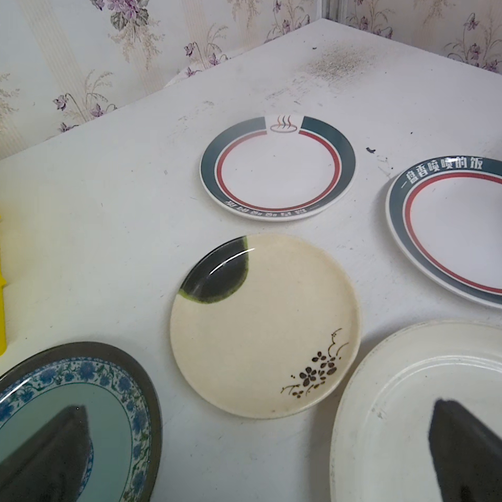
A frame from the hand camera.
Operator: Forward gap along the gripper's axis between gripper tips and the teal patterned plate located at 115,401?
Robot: 4.5 in
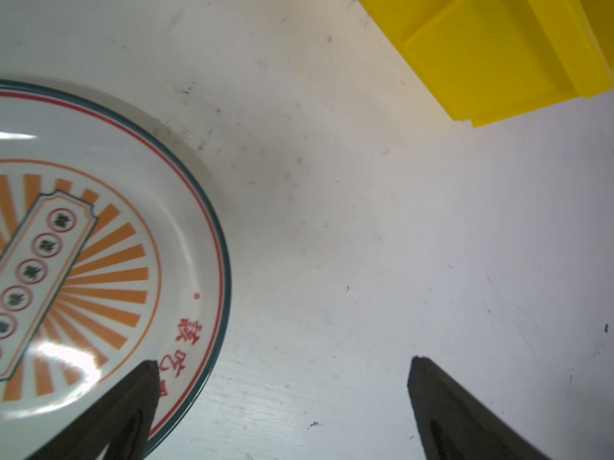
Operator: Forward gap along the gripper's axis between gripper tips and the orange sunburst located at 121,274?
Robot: 2.0 in
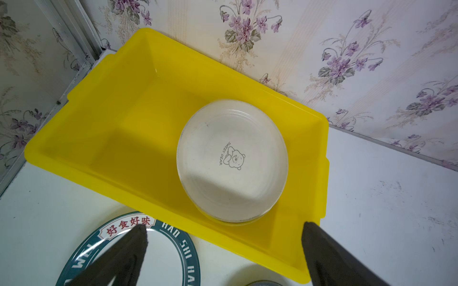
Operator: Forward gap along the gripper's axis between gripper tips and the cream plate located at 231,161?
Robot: 7.5 in
